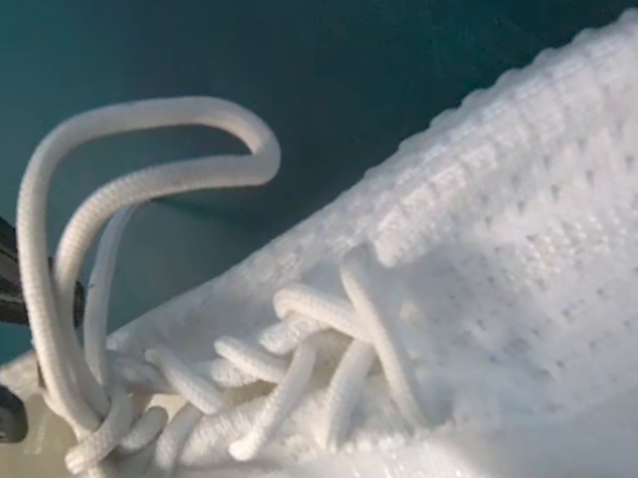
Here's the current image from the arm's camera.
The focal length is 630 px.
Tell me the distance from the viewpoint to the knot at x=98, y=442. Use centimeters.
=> 12.0 centimetres.
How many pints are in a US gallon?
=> Eight pints
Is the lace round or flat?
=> Round
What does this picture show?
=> A close-up of a white, textured shoe with a looped, rope-like cord threaded through it, against a dark teal background, with dark gripper parts at the left edge.
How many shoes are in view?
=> There is one shoe in view.
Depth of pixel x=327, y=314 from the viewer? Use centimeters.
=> 12.2 centimetres.
